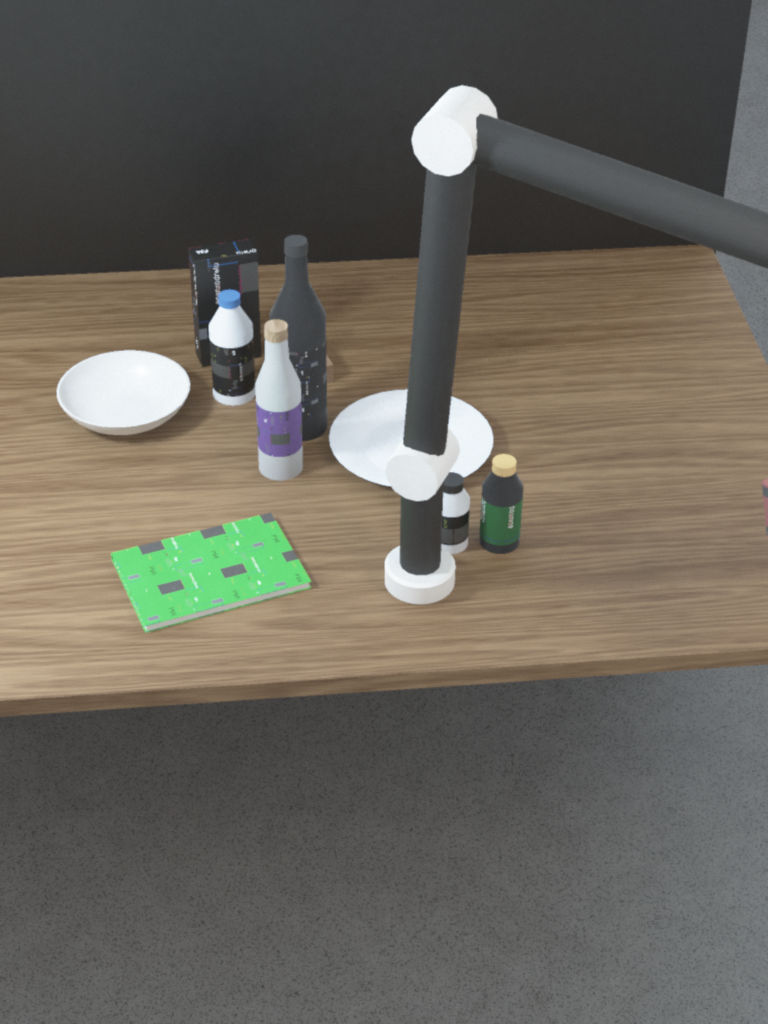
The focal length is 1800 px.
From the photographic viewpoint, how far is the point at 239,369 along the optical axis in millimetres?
2548

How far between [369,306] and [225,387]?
33.3cm

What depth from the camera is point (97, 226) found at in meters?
2.81

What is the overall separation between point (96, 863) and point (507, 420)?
39.05 inches

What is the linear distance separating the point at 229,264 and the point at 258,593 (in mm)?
552

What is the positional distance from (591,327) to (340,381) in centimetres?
40.8

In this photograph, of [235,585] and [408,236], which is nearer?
[235,585]

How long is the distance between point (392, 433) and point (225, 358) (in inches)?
10.15

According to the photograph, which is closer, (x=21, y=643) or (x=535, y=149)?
(x=535, y=149)

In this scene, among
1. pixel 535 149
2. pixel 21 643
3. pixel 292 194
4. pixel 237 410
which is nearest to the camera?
pixel 535 149

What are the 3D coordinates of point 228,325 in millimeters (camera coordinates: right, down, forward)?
(-217, -260, 2508)

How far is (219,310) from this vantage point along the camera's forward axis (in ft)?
8.24

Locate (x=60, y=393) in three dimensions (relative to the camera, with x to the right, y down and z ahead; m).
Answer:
(-0.455, -0.167, 2.533)

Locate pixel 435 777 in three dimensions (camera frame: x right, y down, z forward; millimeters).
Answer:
(87, 446, 3028)

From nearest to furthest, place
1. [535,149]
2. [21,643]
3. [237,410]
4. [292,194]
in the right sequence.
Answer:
[535,149]
[21,643]
[237,410]
[292,194]

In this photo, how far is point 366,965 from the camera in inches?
107.54

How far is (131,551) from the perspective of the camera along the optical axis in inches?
91.17

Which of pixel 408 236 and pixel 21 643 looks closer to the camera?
pixel 21 643

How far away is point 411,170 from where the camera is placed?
2.80m

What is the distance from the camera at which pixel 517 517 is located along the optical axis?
2307mm

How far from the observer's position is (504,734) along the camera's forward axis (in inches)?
122.30

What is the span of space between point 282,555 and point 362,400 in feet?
1.13

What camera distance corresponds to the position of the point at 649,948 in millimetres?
2760
